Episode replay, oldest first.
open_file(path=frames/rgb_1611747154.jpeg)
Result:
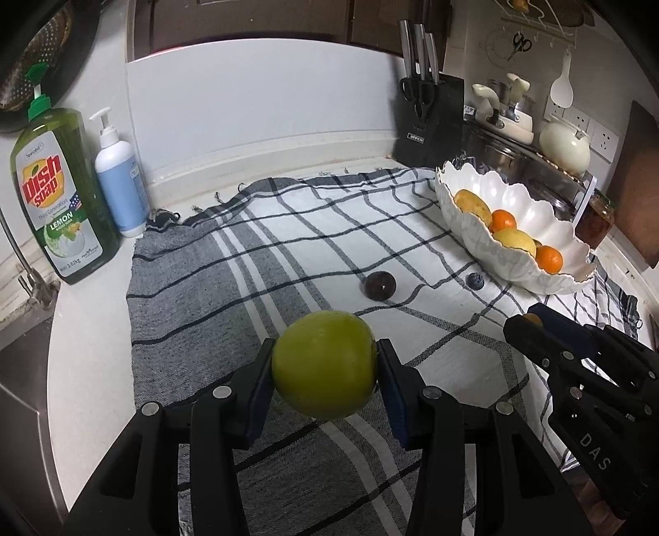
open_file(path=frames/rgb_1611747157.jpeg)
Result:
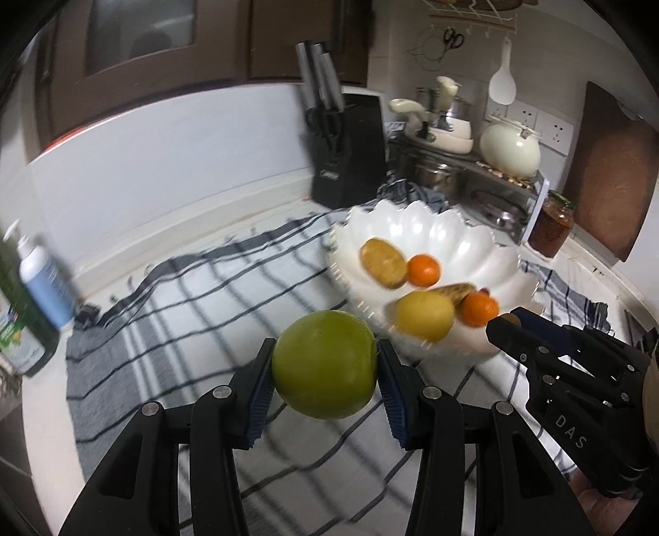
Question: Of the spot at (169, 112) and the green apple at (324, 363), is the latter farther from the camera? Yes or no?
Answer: No.

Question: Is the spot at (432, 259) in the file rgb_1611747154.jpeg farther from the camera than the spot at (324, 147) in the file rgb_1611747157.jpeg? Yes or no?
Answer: No.

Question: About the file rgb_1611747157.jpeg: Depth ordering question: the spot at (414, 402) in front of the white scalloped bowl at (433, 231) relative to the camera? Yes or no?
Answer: Yes.

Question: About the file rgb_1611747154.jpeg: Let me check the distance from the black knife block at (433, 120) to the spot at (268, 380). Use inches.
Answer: ~20.8 in.

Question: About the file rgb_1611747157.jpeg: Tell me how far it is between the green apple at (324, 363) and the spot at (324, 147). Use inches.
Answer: ~17.4 in.

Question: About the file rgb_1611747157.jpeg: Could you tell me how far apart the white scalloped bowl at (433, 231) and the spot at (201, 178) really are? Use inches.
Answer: ~15.6 in.

